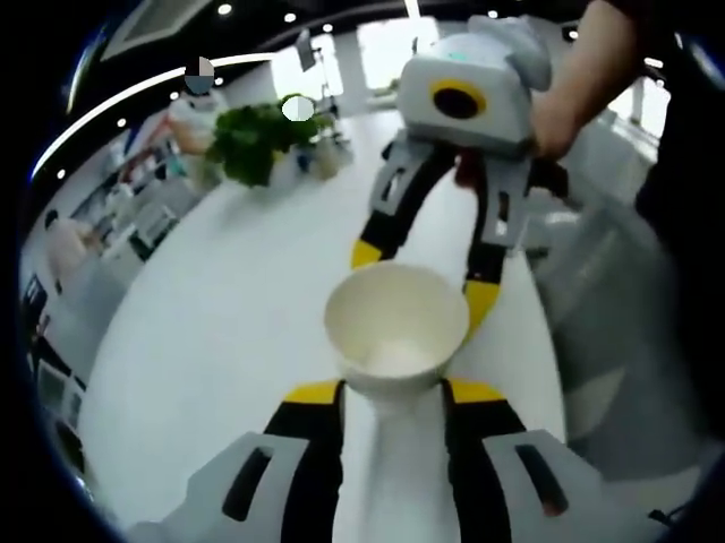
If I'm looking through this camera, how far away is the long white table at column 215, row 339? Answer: 30.0 centimetres
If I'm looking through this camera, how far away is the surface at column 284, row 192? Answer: 62.5 centimetres
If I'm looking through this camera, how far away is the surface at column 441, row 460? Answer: 17.0 centimetres
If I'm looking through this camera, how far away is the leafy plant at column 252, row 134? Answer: 42.9 centimetres
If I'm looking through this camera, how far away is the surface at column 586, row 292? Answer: 21.2 centimetres
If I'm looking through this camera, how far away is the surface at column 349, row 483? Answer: 16.3 centimetres
